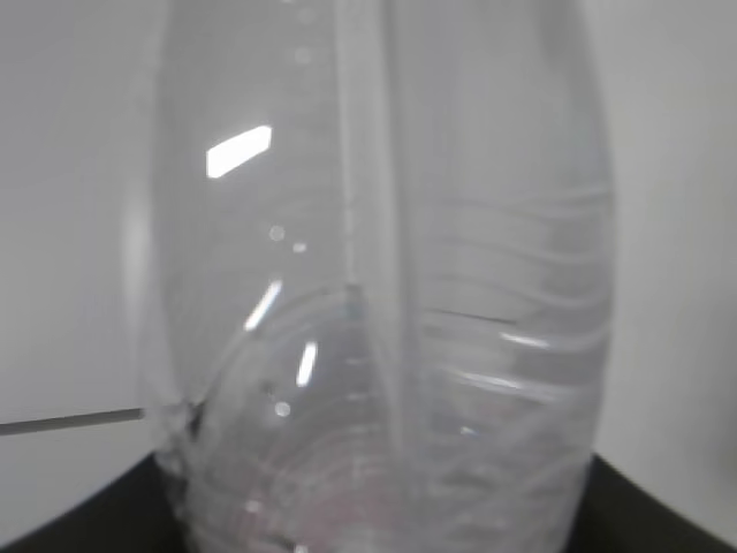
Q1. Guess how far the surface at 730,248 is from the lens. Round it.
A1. The surface at 730,248 sits 23 cm from the camera.

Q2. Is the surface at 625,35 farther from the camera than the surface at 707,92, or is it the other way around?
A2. Checking the surface at 625,35 against the surface at 707,92, the farther from the camera turns out to be the surface at 625,35.

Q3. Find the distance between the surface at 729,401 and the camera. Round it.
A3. The scene depth at the surface at 729,401 is 24 cm.

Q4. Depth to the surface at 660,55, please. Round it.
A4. The estimated depth of the surface at 660,55 from the camera is 26 cm.

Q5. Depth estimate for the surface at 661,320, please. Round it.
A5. In camera coordinates, the surface at 661,320 has a depth of 27 cm.

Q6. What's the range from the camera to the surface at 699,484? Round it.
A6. Along the camera's viewing axis, the surface at 699,484 is 26 cm out.

